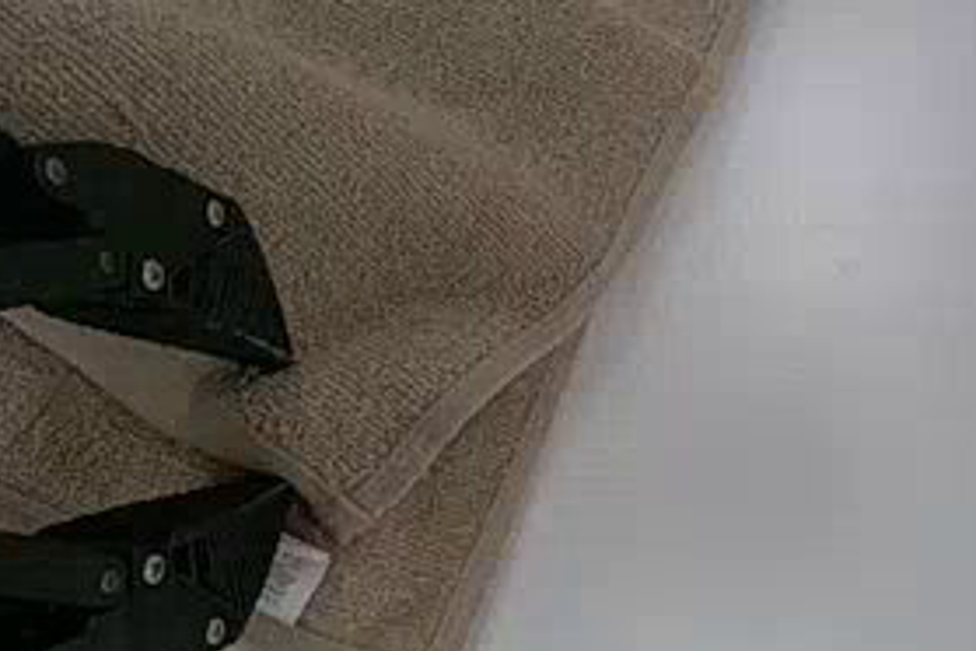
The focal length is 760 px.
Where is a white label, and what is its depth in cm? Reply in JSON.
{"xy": [292, 579], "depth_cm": 19.9}
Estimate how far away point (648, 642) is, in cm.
23.1
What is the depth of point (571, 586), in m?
0.227
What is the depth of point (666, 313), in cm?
25.8
